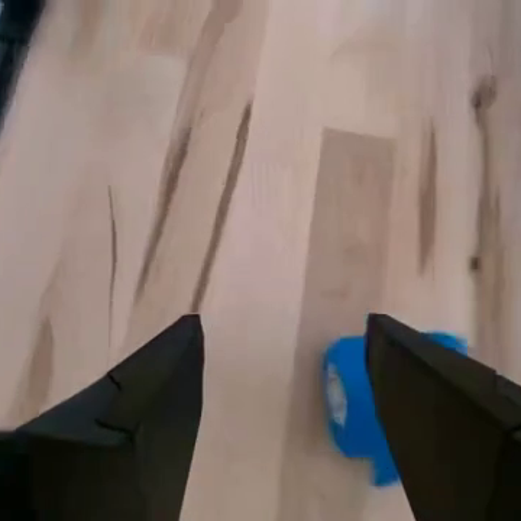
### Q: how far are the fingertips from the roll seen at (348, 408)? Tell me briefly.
Measured at the fingertips, my distance to the roll seen at (348, 408) is 10.8 centimeters.

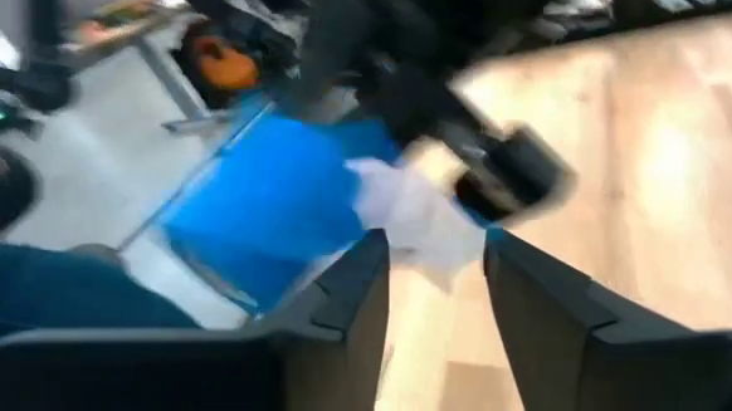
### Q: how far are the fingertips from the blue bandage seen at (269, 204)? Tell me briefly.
Measured at the fingertips, my distance to the blue bandage seen at (269, 204) is 6.8 centimeters.

